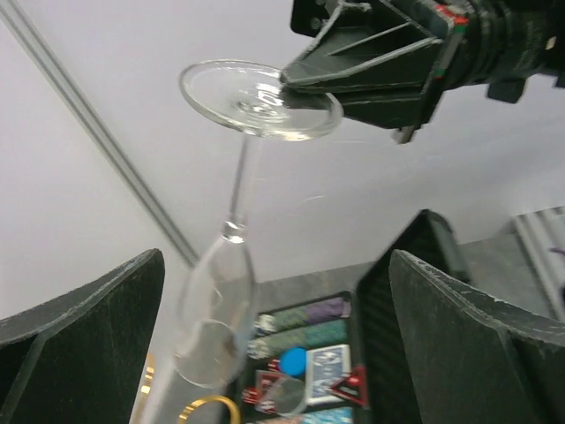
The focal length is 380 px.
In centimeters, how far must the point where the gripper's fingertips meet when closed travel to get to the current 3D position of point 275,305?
72.1

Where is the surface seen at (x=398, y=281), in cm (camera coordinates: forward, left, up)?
(13.7, -4.2, -2.5)

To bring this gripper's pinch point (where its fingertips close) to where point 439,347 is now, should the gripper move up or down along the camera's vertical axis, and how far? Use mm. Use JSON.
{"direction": "down", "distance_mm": 17}

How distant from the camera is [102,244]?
29.79 inches

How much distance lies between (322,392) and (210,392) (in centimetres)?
26.7

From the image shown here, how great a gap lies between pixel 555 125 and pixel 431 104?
557 millimetres

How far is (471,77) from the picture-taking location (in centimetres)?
24.3

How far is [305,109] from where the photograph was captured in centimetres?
16.9

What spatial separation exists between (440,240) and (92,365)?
513mm

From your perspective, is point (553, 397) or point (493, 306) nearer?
point (553, 397)

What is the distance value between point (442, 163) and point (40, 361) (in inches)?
28.62

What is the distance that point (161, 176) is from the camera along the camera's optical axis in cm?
84.4

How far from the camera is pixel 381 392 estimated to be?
52.9 centimetres

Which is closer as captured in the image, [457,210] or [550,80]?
[550,80]

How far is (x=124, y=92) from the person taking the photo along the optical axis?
742mm

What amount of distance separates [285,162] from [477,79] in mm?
527

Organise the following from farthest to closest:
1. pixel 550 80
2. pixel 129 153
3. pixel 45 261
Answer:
pixel 129 153, pixel 45 261, pixel 550 80

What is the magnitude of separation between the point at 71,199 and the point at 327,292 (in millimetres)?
539

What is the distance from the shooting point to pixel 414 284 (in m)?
0.121

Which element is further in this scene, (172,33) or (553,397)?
(172,33)

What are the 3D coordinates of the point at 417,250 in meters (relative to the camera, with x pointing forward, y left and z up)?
(0.592, -0.209, -0.060)

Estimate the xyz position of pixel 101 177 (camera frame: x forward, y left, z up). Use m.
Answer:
(0.789, 0.376, 0.072)

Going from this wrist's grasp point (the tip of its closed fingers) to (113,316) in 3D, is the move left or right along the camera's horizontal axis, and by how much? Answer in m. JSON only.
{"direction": "left", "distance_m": 0.044}

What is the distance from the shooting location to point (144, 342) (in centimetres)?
12.6

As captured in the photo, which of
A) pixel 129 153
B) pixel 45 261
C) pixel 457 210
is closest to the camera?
pixel 45 261

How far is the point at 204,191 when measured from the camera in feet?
2.775

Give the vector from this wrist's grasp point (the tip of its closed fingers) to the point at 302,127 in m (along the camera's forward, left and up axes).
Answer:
(0.001, -0.009, 0.052)
